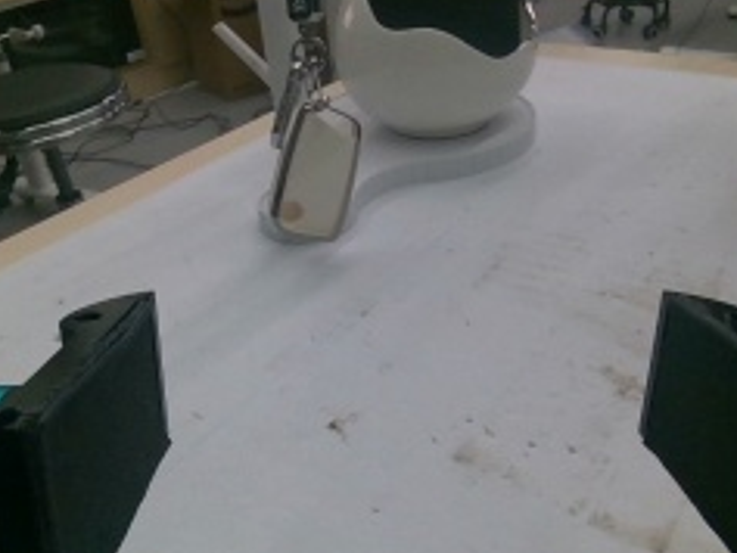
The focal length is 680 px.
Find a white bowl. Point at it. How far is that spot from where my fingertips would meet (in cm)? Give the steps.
Where the fingertips would meet: pixel (406, 363), depth ~ 11.2 cm
White bowl: pixel (430, 85), depth ~ 40.8 cm
Forward = object depth - fingertip depth = 40.8 - 11.2 = 29.6 cm
Right of the fingertips ~ 4.3 cm
Down from the fingertips ~ -15.1 cm
Straight-line distance = sqrt(forward**2 + right**2 + down**2) = sqrt(29.6**2 + 4.3**2 + (-15.1)**2) = 33.5 cm
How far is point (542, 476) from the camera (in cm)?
23.4
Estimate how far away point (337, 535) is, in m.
0.22
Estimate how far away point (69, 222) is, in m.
0.45
